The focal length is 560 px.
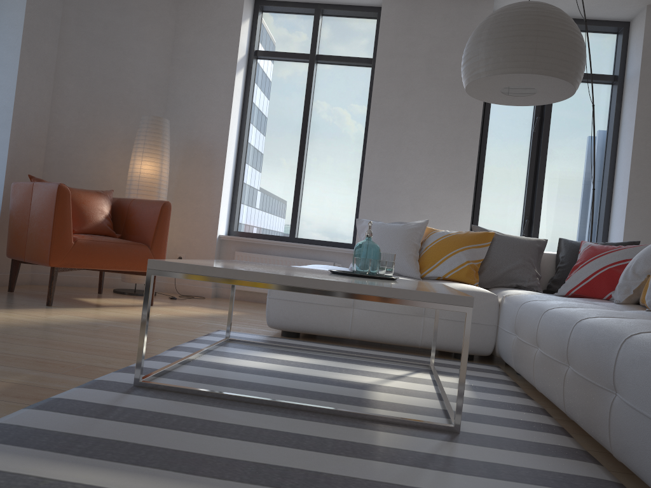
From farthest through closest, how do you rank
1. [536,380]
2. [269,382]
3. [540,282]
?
[540,282], [536,380], [269,382]

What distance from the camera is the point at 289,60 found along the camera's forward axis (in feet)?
18.8

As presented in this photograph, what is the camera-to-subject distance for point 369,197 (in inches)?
203

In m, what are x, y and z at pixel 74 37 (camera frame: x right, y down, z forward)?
(-2.16, -1.78, 4.85)

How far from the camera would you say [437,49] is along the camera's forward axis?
201 inches

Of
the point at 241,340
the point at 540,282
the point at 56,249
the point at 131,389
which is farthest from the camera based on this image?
the point at 540,282

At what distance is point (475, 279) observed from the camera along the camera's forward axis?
12.3 ft

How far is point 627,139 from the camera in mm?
5034

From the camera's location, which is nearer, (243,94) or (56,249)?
(56,249)

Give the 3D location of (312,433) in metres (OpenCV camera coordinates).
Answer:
(-0.04, 0.55, 1.63)

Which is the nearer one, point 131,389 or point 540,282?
point 131,389

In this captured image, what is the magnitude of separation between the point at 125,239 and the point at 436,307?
3156 millimetres

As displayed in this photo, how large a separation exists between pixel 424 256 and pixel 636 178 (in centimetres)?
232

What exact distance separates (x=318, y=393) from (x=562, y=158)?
427cm

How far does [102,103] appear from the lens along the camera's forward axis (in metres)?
5.03

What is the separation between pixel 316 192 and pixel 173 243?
1473 millimetres

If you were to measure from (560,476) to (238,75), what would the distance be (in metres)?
4.73

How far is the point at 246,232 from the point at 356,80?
188 cm

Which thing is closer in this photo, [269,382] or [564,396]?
[564,396]

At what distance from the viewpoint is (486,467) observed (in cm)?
149

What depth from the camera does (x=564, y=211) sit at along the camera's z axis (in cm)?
539

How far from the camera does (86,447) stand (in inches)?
52.4

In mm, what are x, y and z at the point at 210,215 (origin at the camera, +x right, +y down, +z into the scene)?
(-1087, -272, 5309)
